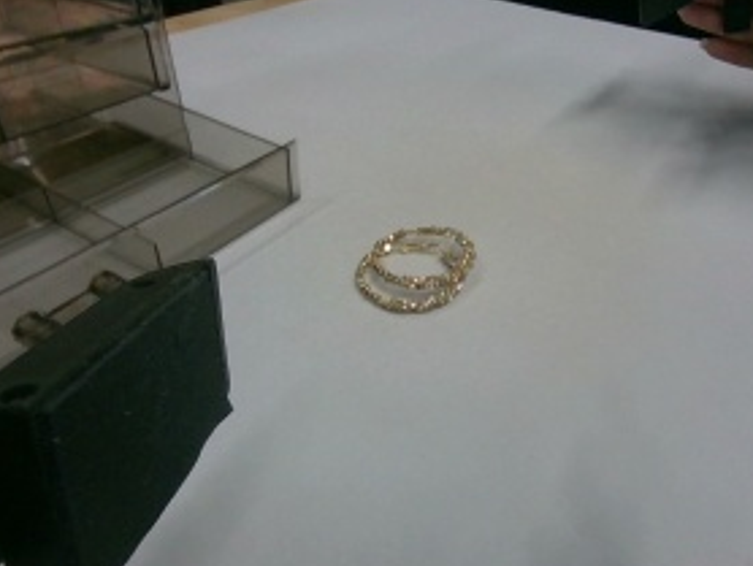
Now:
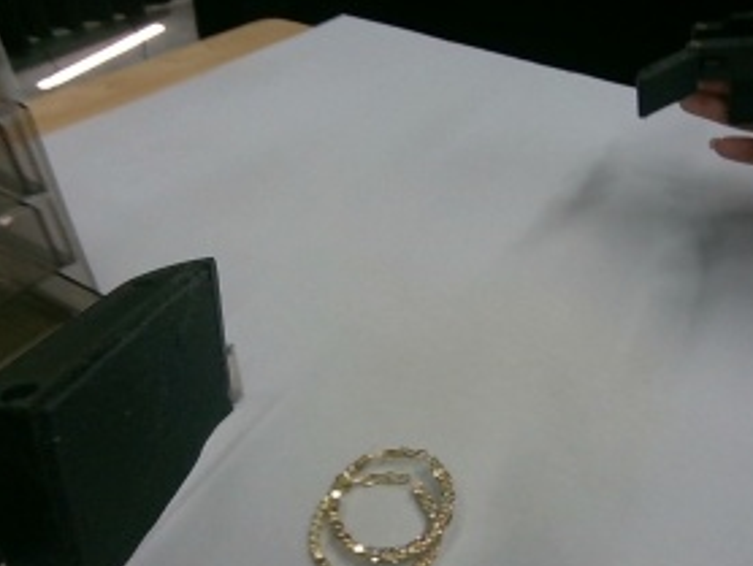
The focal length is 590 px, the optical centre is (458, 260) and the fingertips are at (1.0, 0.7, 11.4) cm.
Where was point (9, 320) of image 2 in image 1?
[97, 141]
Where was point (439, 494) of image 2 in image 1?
[462, 254]
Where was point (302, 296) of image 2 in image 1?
[351, 144]
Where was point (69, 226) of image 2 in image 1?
[168, 59]
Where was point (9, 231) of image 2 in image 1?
[124, 46]
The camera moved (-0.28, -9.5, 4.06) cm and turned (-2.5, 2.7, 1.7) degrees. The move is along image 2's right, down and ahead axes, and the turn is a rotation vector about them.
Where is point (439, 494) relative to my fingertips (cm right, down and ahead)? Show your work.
Match in image 1: (462, 254)
Lens distortion: small
Without the rotation = (462, 254) rotated by (2.5, -2.7, -1.7) degrees = (434, 229)
Disparity in y = 229 - 494 = -265 px
Pixels from centre = 229 - 260 = -31 px
Depth = (focal length * move down - pixels from centre * move ahead) / disparity = (590 * (-9.5) - (-31) * 4.06) / (-265) = (-5605 - (-125.86)) / (-265) = -5479.14 / (-265) = 20.7 cm
Right of the camera = (x - centre x) * depth / focal length = (439 - 458) * 20.7 / 590 = -0.7 cm
Down from the camera = (y - centre y) * depth / focal length = (494 - 260) * 20.7 / 590 = 8.2 cm
Offset = (right, down, depth) - fingertips = (-0.7, 8.2, 20.7) - (1.0, 0.7, 11.4) = (-1.7, 7.5, 9.3) cm
Between the fingers? no
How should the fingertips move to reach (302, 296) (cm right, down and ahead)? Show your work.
Match in image 1: (351, 144)
Lens distortion: small
Without the rotation = (351, 144) rotated by (2.5, -2.7, -1.7) degrees = (317, 119)
Disparity in y = 119 - 296 = -177 px
Pixels from centre = 119 - 260 = -141 px
Depth = (focal length * move down - pixels from centre * move ahead) / disparity = (590 * (-9.5) - (-141) * 4.06) / (-177) = (-5605 - (-572.46)) / (-177) = -5032.54 / (-177) = 28.4 cm
Right of the camera = (x - centre x) * depth / focal length = (302 - 458) * 28.4 / 590 = -7.5 cm
Down from the camera = (y - centre y) * depth / focal length = (296 - 260) * 28.4 / 590 = 1.7 cm
Offset = (right, down, depth) - fingertips = (-7.5, 1.7, 28.4) - (1.0, 0.7, 11.4) = (-8.5, 1.0, 17.0) cm
Between the fingers? no
